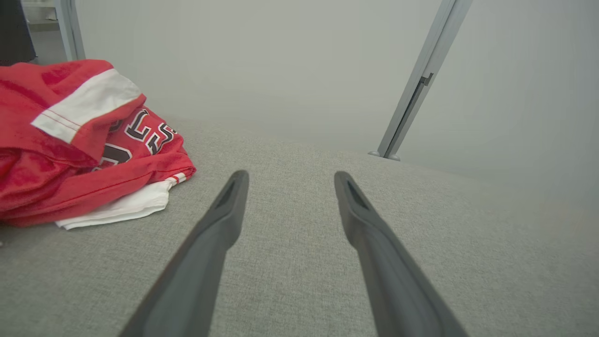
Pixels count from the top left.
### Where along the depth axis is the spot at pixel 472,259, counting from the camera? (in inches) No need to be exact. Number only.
10

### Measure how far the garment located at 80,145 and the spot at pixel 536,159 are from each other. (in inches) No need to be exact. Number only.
42

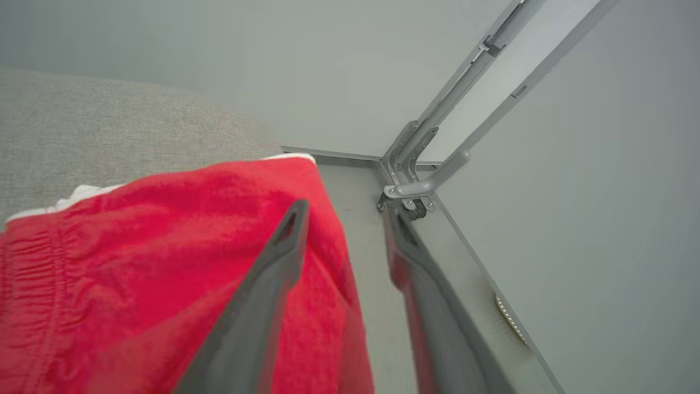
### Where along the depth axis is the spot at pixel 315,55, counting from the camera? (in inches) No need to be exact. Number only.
21

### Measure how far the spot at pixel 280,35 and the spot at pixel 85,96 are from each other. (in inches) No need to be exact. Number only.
14

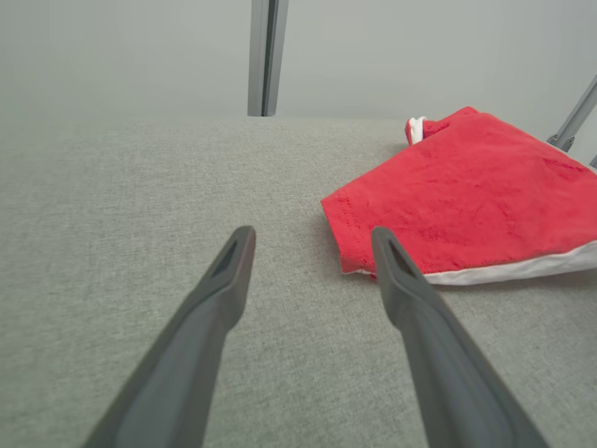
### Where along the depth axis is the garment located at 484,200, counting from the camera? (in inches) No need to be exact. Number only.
7

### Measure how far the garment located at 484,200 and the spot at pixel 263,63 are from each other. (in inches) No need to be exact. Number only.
21

